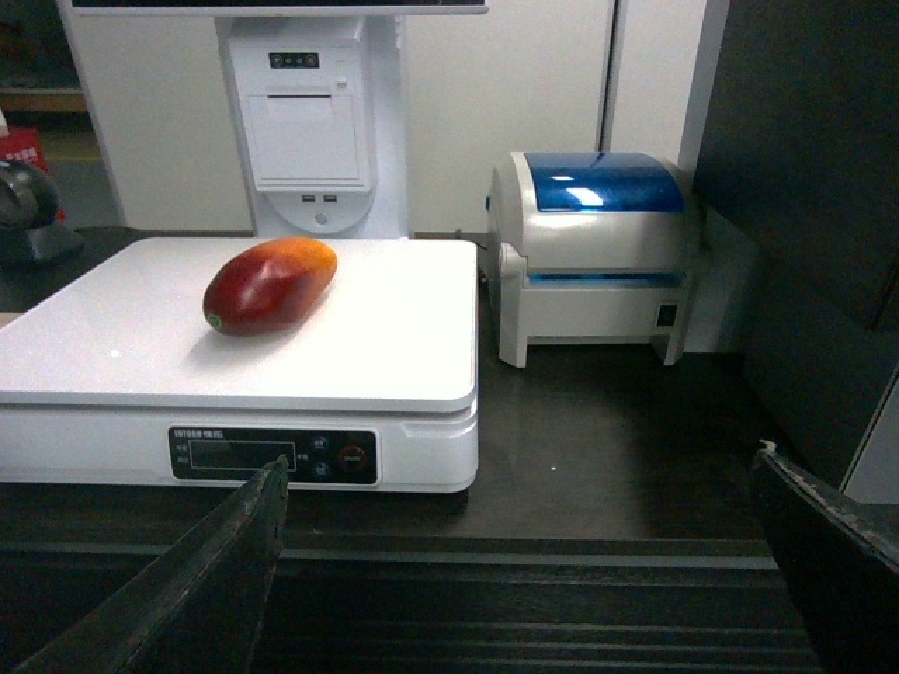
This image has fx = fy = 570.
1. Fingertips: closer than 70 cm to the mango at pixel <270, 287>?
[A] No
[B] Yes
B
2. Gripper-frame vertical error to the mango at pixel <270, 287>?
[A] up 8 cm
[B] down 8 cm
B
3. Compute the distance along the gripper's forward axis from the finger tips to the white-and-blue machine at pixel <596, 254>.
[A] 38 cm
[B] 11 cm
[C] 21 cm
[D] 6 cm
A
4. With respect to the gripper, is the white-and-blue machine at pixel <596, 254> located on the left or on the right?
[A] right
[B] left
A
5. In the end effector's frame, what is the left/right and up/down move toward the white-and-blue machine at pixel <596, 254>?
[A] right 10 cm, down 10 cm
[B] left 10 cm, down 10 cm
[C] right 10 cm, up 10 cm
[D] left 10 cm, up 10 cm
A
